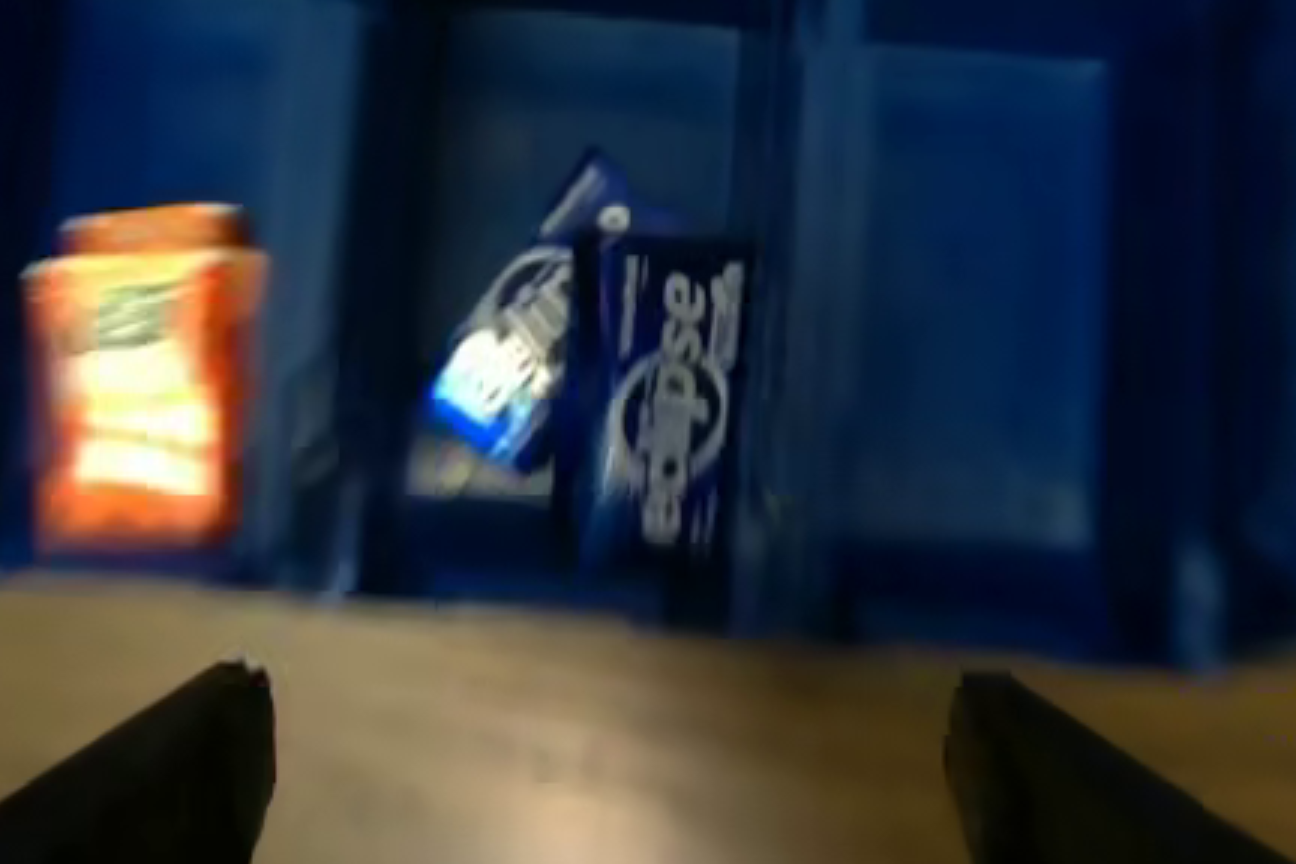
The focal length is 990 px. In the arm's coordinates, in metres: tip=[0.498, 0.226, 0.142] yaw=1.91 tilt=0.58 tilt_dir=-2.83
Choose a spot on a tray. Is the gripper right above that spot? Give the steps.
Tray: at (970, 274)
Going straight down, the gripper lands at: (614, 554)
Error right in the image: about 0.094 m
Error up in the image: about 0.074 m
Image right, in the arm's axes = (cos(yaw), sin(yaw)) = (cos(1.91), sin(1.91)) = (-0.333, 0.943)
Image up, in the arm's axes = (-sin(yaw), cos(yaw)) = (-0.943, -0.333)
Move = error right * image right + error up * image up = 0.094 * (-0.333, 0.943) + 0.074 * (-0.943, -0.333) = (-0.101, 0.064) m
Target = tip + move = (0.498, 0.226) + (-0.101, 0.064) = (0.397, 0.290) m
Length of the move = sqrt((-0.101)^2 + 0.064^2) = 0.120 m
Lined up (within 0.02 m)? 0.120 >= 0.02, so no
